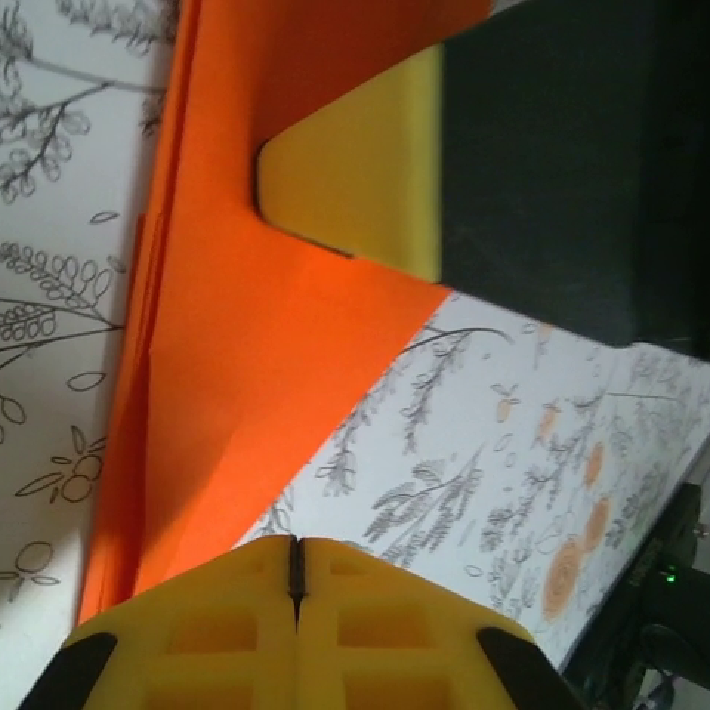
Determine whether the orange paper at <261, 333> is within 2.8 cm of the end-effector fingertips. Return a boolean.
False
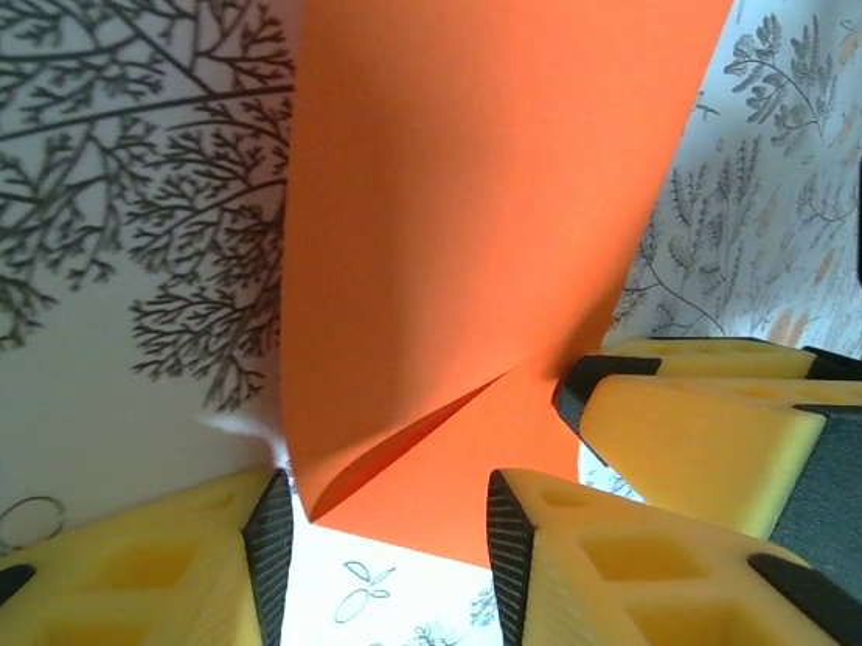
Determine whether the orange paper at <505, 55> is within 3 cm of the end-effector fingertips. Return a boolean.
False
